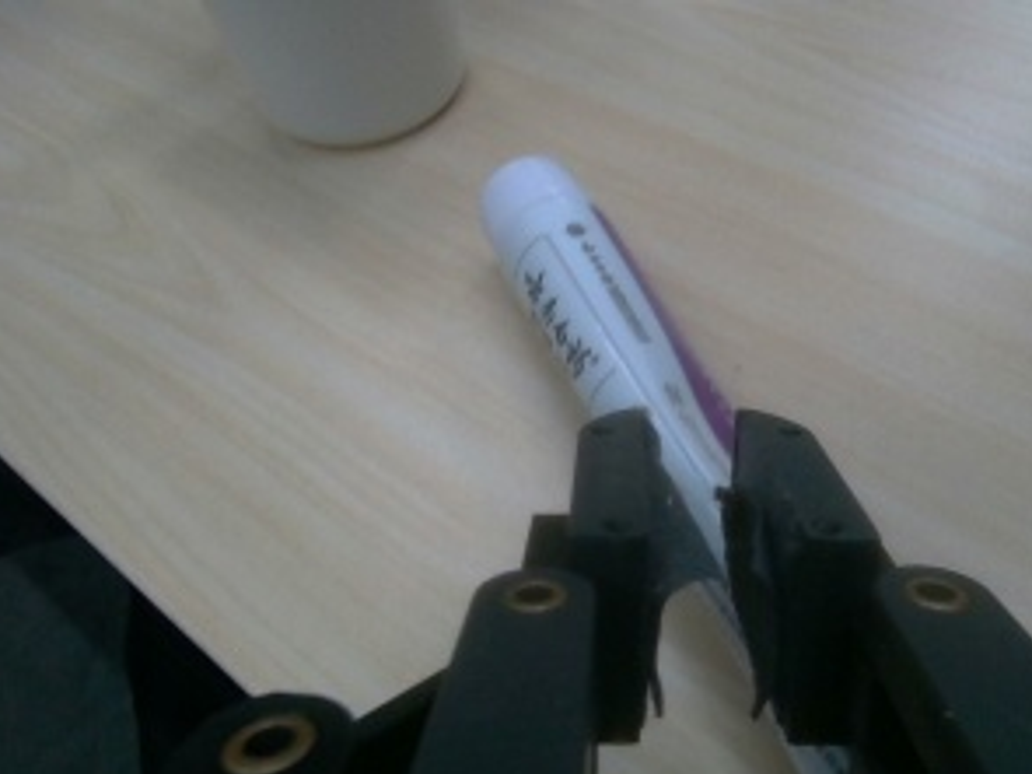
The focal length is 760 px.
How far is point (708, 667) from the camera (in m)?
0.14
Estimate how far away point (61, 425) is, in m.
0.19
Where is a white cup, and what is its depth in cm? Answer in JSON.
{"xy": [355, 61], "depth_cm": 21.5}
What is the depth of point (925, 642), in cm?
6.5
